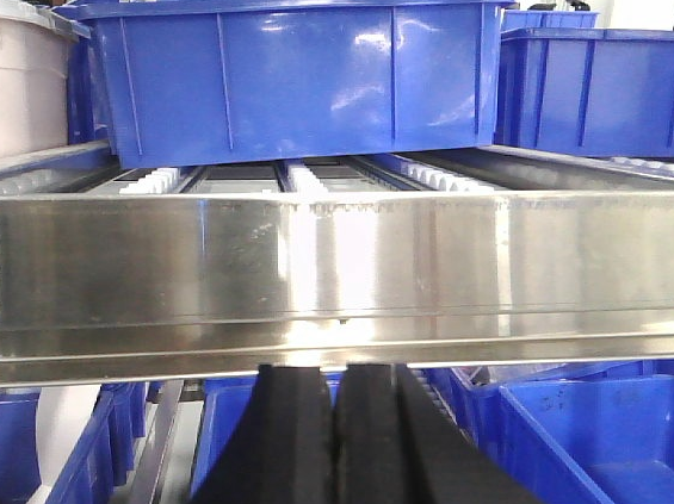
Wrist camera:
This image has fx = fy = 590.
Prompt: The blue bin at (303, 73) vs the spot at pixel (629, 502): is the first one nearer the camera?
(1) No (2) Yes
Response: 2

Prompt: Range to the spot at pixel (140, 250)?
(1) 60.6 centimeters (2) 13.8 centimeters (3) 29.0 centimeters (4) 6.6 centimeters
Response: 3

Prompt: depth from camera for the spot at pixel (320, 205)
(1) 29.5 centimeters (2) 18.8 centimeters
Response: 1

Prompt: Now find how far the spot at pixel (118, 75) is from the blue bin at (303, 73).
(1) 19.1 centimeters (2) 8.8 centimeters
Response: 1

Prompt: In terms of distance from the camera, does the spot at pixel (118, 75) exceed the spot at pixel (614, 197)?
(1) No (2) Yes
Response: 2

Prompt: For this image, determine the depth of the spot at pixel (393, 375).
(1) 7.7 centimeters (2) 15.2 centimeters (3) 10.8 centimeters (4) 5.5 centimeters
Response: 3

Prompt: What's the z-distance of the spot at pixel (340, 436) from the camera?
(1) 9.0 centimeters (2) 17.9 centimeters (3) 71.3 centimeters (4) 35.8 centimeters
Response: 1

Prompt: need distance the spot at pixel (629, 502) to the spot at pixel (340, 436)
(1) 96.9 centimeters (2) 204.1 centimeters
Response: 1

